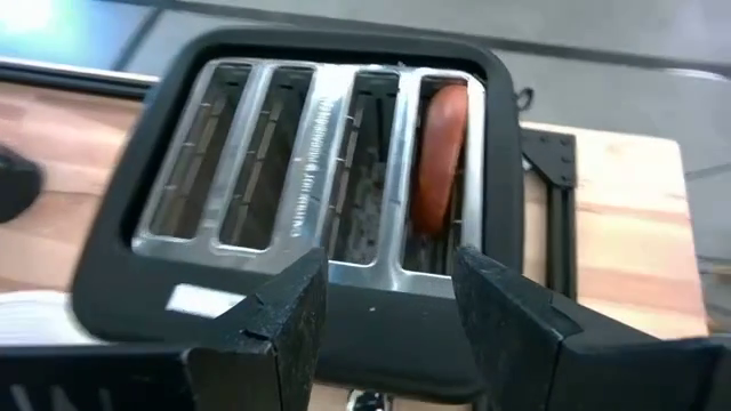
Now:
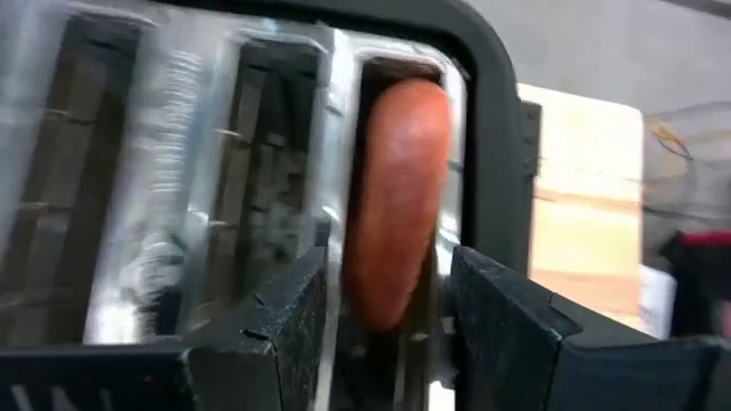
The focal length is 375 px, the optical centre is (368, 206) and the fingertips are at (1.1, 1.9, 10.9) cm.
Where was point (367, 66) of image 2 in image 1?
[423, 83]
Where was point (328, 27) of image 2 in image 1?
[405, 65]
